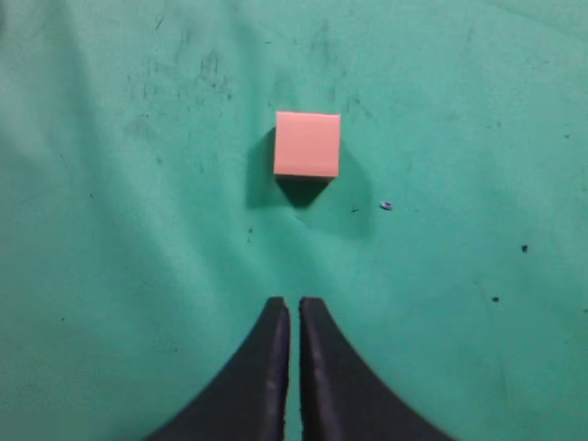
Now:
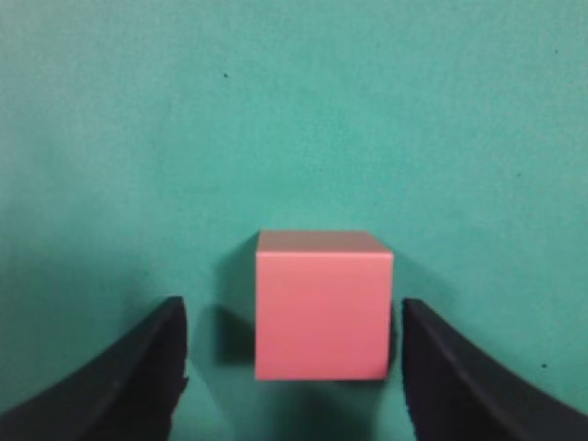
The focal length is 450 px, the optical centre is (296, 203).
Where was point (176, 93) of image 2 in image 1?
out of view
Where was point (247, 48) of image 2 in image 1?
out of view
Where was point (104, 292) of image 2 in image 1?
out of view
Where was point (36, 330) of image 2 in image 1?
out of view
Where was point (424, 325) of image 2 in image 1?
on the gripper
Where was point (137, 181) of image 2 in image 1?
out of view
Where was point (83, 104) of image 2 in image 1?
out of view
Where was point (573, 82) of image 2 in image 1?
out of view
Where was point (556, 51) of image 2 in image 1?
out of view
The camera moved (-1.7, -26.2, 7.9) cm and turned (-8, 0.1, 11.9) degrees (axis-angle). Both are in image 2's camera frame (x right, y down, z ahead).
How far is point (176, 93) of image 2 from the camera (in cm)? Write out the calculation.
In image 1: out of view, so can't triangulate
Depth ≈ 12.9 cm
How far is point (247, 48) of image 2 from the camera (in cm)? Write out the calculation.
In image 1: out of view, so can't triangulate
Depth ≈ 12.8 cm
